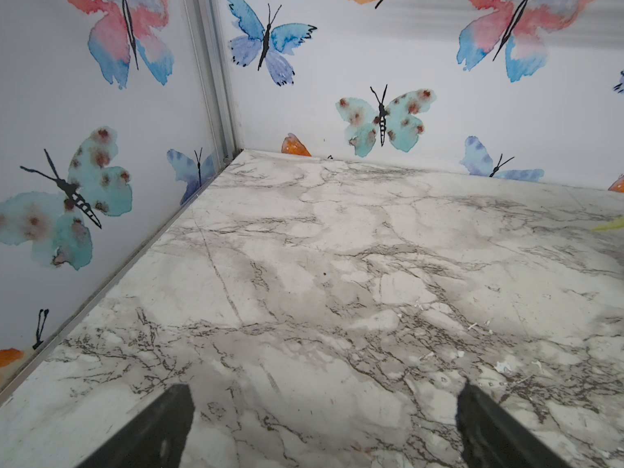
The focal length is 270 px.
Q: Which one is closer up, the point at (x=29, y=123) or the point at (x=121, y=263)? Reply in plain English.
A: the point at (x=29, y=123)
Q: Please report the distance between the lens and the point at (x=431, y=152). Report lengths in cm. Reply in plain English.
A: I'd say 45.4 cm.
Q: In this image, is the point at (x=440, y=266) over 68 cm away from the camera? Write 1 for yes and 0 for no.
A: 0
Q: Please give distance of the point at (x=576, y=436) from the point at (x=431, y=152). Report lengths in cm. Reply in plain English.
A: They're about 38.0 cm apart.
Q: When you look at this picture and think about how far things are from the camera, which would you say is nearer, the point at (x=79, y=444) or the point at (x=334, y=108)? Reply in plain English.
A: The point at (x=79, y=444), I think.
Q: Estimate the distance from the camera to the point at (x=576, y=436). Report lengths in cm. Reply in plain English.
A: Depth: 16.7 cm.
